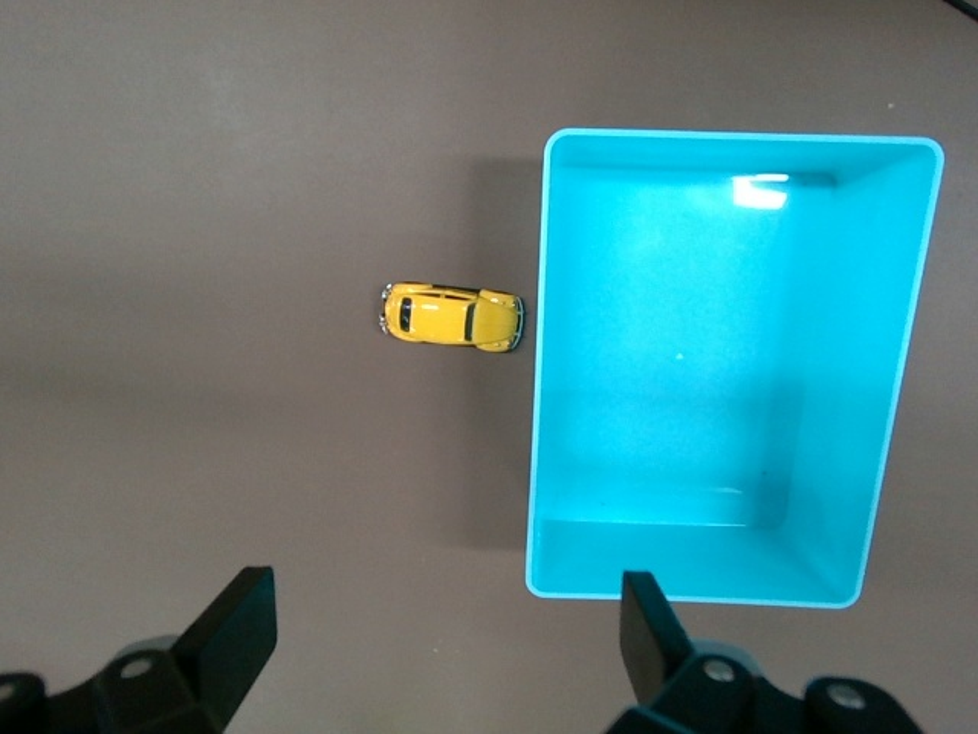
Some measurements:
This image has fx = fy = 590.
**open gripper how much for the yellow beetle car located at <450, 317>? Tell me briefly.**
The yellow beetle car located at <450, 317> has a width of 0.044 m.

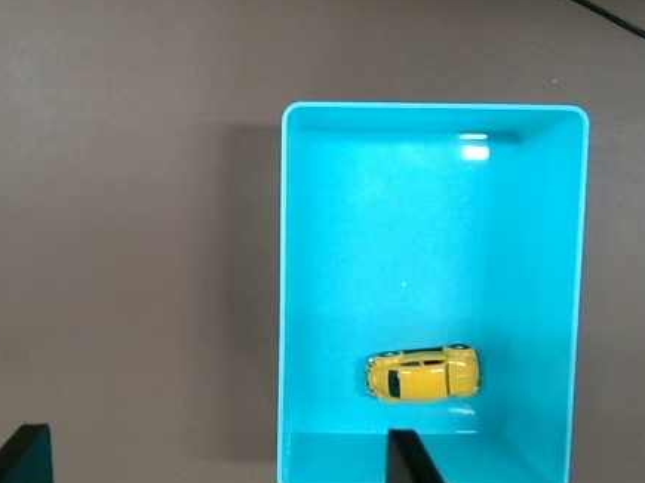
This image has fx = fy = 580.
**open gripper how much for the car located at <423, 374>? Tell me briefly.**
The car located at <423, 374> has a width of 0.049 m.

